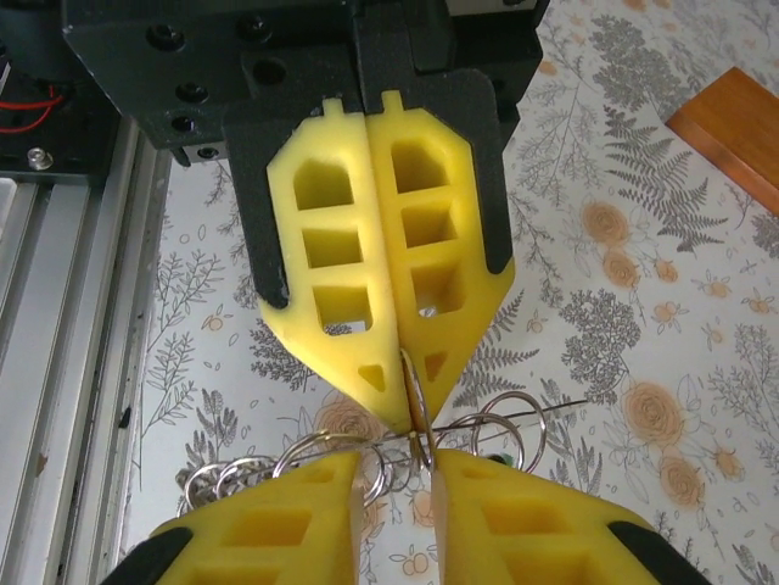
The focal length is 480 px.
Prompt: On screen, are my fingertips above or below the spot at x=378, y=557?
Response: above

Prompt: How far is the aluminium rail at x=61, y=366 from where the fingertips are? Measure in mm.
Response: 242mm

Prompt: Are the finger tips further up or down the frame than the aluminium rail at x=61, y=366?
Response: down

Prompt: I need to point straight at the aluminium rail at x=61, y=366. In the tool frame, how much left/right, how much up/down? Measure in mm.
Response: left: 180mm, then down: 72mm

